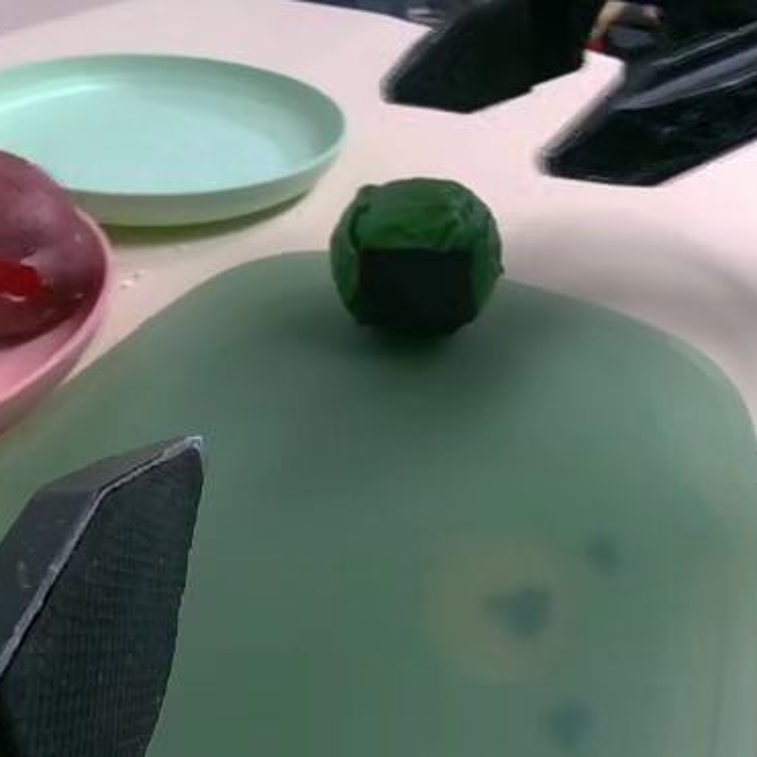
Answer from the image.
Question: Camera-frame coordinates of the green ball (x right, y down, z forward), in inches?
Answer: [0.0, -1.9, 10.1]

